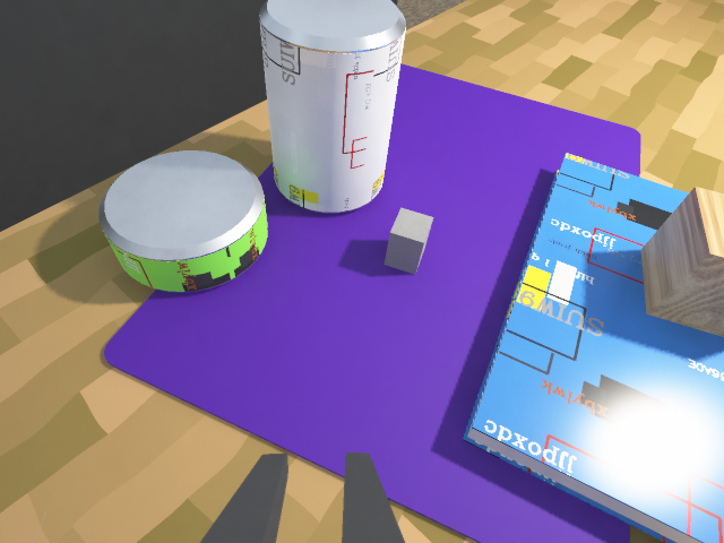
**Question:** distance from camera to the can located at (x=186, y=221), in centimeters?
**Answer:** Its depth is about 22.7 cm.

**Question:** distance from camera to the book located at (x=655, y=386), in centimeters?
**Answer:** Its depth is about 21.0 cm.

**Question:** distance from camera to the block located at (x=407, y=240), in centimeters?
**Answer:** Its depth is about 24.3 cm.

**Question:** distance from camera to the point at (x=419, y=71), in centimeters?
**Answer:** Its depth is about 41.3 cm.

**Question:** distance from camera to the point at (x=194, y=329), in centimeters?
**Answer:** Its depth is about 22.8 cm.

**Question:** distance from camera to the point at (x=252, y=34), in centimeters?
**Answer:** Its depth is about 71.4 cm.

